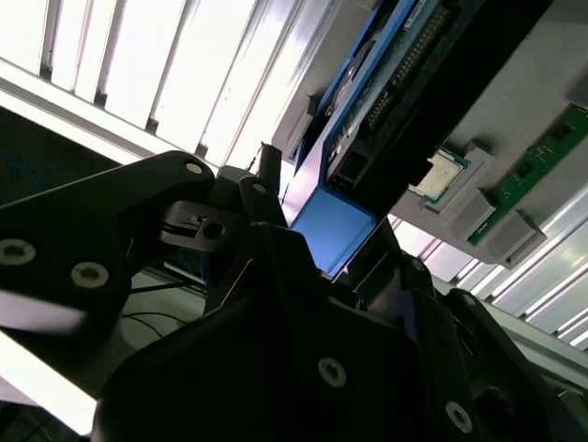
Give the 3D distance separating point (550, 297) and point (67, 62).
approx. 0.422 m
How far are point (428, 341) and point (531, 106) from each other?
approx. 0.216 m
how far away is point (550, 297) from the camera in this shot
approx. 0.321 m
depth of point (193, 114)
approx. 0.262 m
